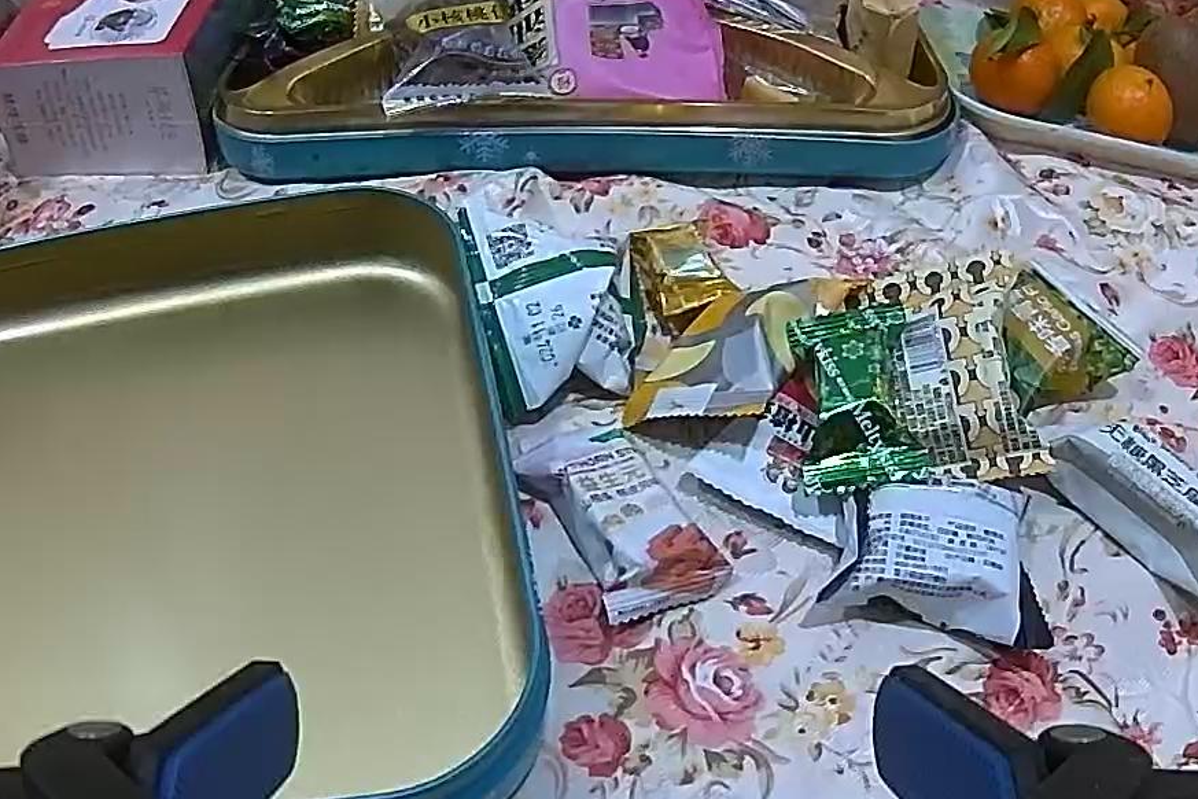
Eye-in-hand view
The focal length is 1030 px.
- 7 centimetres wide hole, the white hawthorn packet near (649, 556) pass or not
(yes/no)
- Yes.
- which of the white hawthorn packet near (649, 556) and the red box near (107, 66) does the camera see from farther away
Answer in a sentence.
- Seen from the camera, of the white hawthorn packet near (649, 556) and the red box near (107, 66) the further one is the red box.
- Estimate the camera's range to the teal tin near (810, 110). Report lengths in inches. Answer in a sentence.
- The z-distance from the camera to the teal tin near (810, 110) is 15.1 inches.
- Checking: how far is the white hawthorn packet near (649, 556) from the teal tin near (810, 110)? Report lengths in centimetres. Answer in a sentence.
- As the crow flies, the white hawthorn packet near (649, 556) to the teal tin near (810, 110) is 21.4 centimetres.
